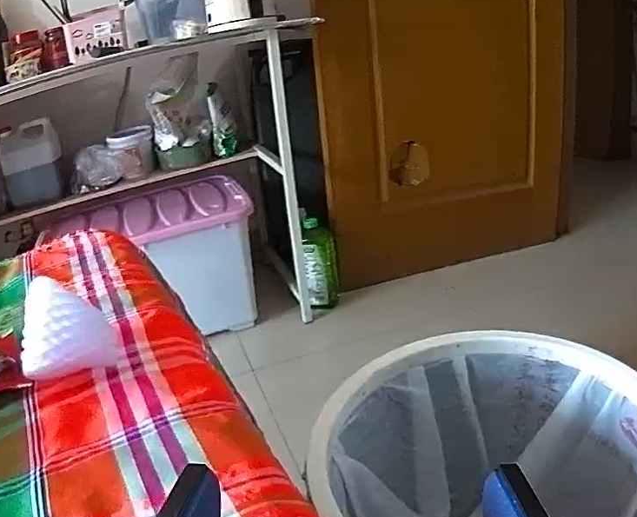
* **the wooden door at column 428, row 18 observed depth (m):** 1.242
* **the pink-lidded storage box at column 176, row 228 observed depth (m):** 1.146
* **the white lined bin at column 438, row 454 observed depth (m):** 0.407
* **the surface at column 461, row 385 observed depth (m):** 0.394
* **the surface at column 109, row 129 observed depth (m):** 1.401
* **the surface at column 275, row 88 observed depth (m):** 1.094
